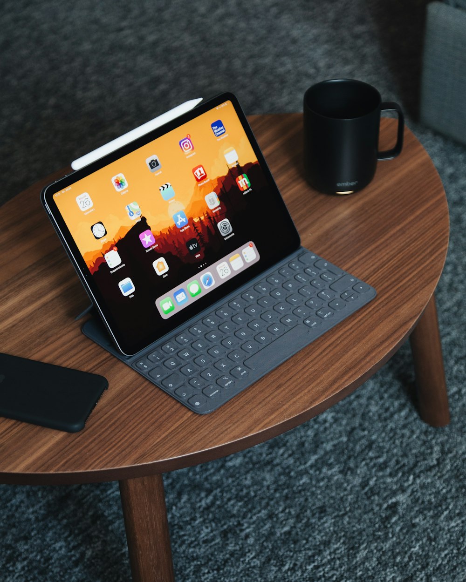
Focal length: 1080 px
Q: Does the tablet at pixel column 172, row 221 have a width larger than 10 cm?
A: Yes.
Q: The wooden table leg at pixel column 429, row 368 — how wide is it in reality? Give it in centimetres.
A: 3.5 cm.
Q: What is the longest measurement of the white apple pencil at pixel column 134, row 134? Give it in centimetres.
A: 14.2 cm.
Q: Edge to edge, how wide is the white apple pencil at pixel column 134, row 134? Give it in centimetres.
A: 0.9 cm.
